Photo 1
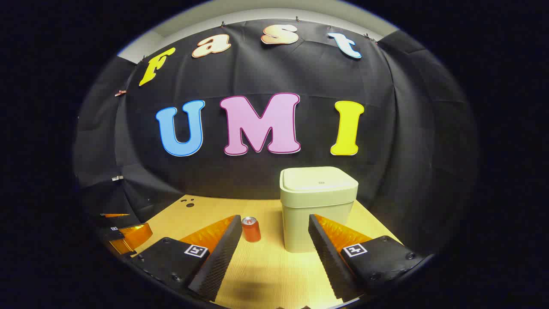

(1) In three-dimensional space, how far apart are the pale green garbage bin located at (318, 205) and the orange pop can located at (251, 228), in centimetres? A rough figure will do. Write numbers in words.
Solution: twenty-six centimetres
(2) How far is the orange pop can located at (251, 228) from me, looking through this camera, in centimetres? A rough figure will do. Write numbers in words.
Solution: forty-one centimetres
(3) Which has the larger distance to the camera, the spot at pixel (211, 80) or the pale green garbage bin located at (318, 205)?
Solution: the spot at pixel (211, 80)
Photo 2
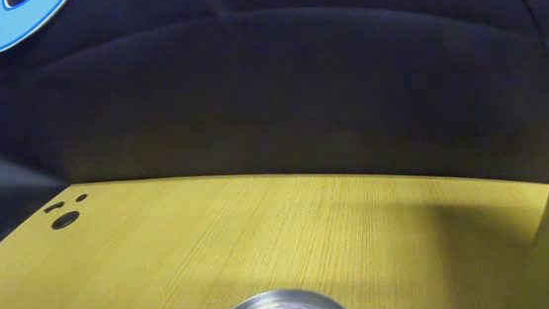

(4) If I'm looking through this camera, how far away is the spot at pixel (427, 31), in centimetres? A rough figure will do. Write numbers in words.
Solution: twenty-seven centimetres
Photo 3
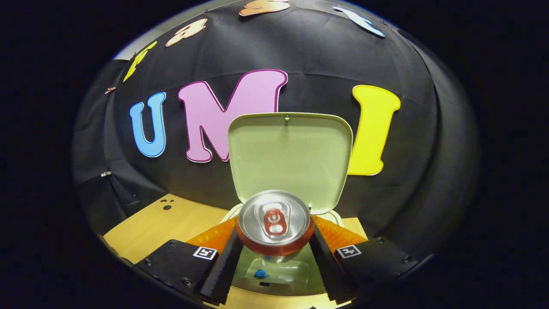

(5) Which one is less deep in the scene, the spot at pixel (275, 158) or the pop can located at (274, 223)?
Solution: the pop can located at (274, 223)
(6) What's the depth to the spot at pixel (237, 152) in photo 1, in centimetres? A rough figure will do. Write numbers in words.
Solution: sixty-two centimetres
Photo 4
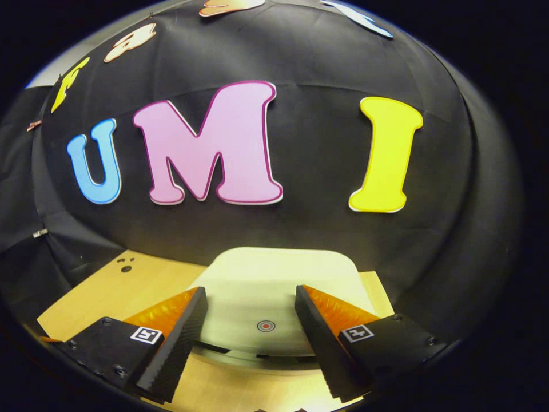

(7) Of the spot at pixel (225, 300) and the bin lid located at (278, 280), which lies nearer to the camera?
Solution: the spot at pixel (225, 300)
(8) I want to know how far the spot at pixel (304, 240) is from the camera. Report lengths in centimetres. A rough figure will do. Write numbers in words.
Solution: forty-six centimetres
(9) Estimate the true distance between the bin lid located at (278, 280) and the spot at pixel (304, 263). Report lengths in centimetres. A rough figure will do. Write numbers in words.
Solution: six centimetres
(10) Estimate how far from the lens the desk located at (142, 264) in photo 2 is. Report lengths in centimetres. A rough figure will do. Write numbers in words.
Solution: thirty-one centimetres
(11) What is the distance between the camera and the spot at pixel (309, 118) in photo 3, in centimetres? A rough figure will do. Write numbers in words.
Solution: seventeen centimetres
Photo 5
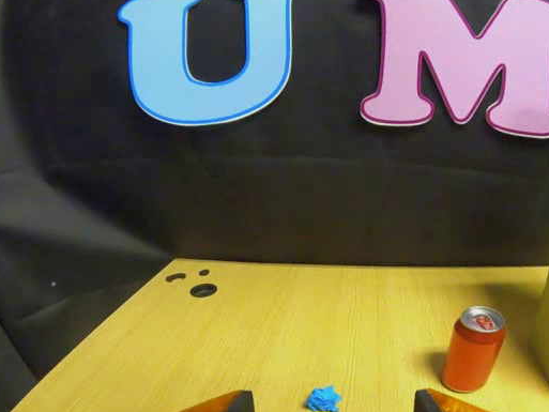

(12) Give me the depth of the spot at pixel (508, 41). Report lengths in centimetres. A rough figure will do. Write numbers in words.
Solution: forty-one centimetres
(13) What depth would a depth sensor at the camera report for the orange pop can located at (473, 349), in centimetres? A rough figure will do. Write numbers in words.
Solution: twenty-nine centimetres
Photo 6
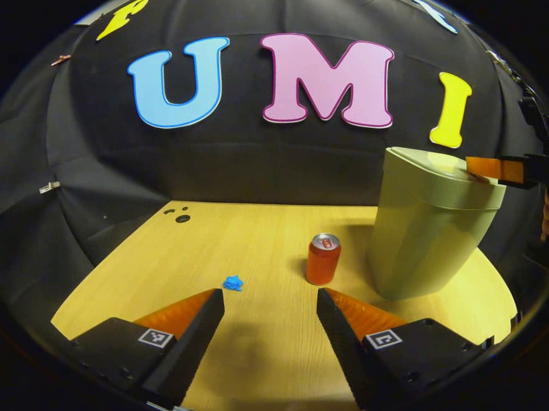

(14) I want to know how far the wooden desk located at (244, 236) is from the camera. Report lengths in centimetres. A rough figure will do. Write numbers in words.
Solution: fifty-five centimetres
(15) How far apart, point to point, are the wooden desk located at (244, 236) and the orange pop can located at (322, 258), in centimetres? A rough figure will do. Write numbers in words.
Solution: twenty-six centimetres
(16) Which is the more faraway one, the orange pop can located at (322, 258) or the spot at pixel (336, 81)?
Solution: the spot at pixel (336, 81)
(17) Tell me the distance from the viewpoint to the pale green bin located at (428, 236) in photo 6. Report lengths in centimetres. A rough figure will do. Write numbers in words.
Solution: twenty-three centimetres
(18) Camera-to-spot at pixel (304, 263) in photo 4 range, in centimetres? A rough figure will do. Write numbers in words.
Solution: twenty-five centimetres
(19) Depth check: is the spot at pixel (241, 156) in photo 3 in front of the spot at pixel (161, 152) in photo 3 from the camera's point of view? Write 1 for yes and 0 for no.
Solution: 1
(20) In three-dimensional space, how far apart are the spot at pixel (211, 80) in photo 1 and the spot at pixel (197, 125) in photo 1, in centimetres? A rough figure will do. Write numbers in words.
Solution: twenty-five centimetres
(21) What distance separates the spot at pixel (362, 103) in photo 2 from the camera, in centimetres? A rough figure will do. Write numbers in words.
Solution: thirty-five centimetres
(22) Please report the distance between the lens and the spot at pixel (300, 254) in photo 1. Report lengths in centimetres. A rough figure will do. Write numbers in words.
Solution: thirty-five centimetres
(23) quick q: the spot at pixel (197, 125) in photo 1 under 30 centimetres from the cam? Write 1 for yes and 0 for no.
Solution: 0
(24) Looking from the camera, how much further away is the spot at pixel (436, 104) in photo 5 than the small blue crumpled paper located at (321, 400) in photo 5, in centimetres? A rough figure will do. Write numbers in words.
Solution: sixteen centimetres
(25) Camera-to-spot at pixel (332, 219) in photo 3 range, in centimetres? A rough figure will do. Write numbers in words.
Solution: twenty centimetres
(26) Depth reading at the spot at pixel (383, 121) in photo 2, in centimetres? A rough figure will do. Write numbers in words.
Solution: thirty-six centimetres
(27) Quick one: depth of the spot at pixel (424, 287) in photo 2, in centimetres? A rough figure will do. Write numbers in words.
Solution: twenty-two centimetres
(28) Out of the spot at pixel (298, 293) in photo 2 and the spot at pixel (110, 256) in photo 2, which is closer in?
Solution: the spot at pixel (298, 293) in photo 2
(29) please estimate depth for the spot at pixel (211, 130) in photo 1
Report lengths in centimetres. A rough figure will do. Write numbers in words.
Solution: fifty-eight centimetres
